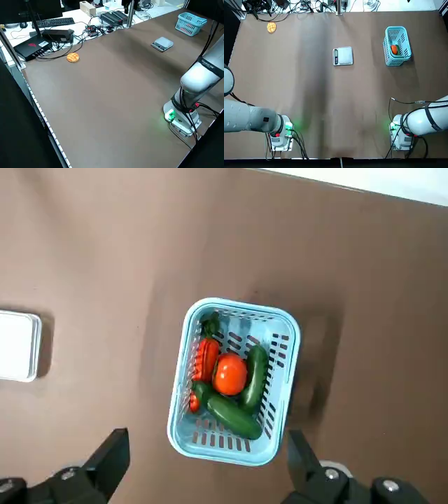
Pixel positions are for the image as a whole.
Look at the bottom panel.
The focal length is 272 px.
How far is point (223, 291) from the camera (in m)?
0.599
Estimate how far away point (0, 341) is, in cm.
56.1
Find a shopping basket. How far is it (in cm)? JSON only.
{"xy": [281, 378], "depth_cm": 49.1}
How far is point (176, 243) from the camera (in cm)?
59.0
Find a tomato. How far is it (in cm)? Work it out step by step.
Location: (230, 374)
Endpoints: (226, 395), (234, 353)
Apparent size = √((234 − 226)² + (395 − 353)²) = 43 px
Real size ≈ 8.6 cm
Depth = focal length × real size / apparent size = 272 × 8.6 / 43 = 54.4 cm
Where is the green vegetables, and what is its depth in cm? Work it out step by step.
Location: (231, 413)
Endpoints: (192, 386), (259, 437)
Apparent size = √((259 − 192)² + (437 − 386)²) = 84 px
Real size ≈ 16.6 cm
Depth = focal length × real size / apparent size = 272 × 16.6 / 84 = 53.8 cm
